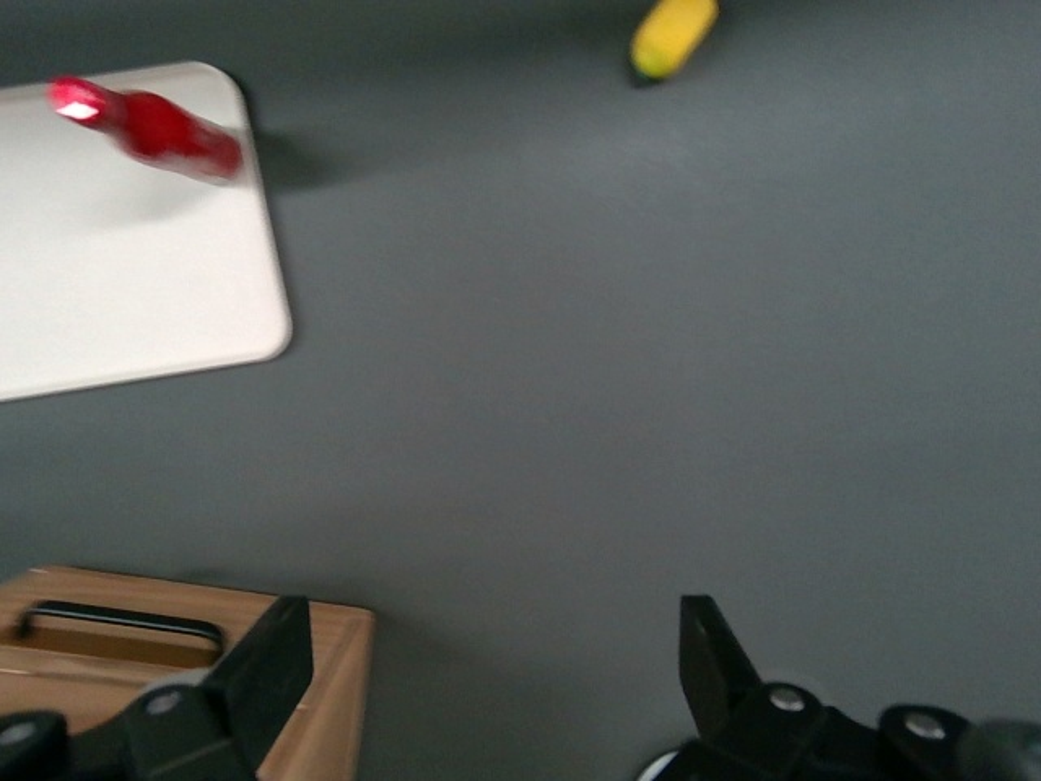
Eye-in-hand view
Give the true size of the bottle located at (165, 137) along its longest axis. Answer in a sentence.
Judging from the image, the bottle located at (165, 137) is about 5.9 inches long.
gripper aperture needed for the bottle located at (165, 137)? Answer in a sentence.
In reality, the bottle located at (165, 137) is 2.0 inches wide.
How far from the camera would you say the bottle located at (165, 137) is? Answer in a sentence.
In this image, the depth of the bottle located at (165, 137) is roughly 19.1 inches.
